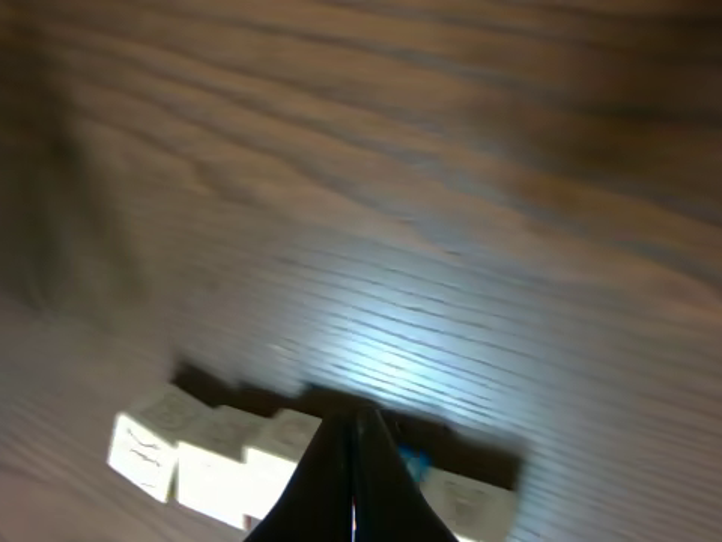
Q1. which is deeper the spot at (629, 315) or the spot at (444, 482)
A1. The spot at (444, 482)

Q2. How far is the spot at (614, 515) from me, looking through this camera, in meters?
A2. About 0.162 m

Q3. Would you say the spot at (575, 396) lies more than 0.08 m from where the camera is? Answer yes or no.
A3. Yes

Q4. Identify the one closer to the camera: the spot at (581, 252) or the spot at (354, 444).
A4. The spot at (354, 444)

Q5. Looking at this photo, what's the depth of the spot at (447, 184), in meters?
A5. About 0.158 m

